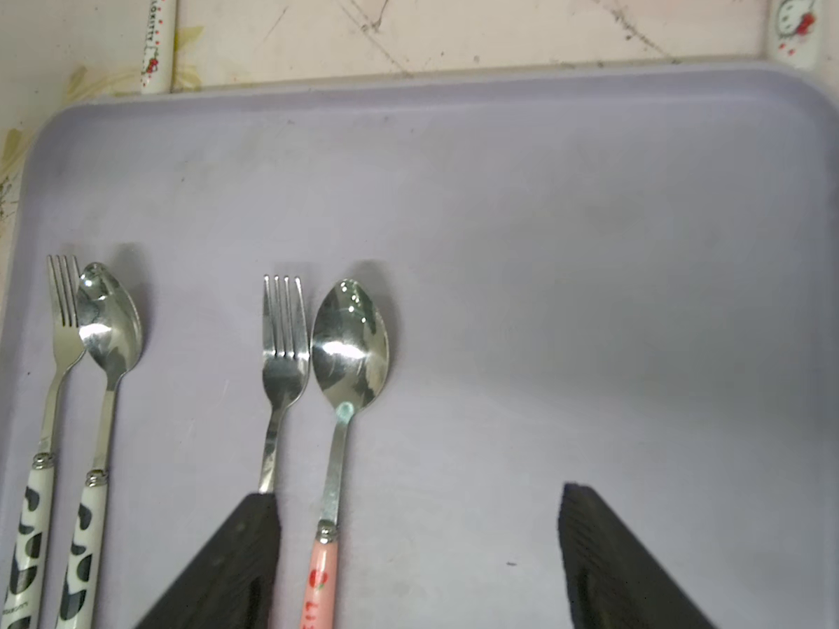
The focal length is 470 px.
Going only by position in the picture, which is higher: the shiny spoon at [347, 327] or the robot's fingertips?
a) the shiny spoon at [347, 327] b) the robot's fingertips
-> a
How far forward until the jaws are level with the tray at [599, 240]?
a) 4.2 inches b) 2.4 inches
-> a
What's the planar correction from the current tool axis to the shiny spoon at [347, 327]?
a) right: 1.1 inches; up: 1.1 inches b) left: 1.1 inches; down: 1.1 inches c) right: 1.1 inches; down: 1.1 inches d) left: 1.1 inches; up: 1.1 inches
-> b
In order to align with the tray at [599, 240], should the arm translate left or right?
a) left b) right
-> b
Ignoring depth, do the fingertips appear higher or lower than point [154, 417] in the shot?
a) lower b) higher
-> a
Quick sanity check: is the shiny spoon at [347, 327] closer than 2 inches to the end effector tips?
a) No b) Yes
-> a
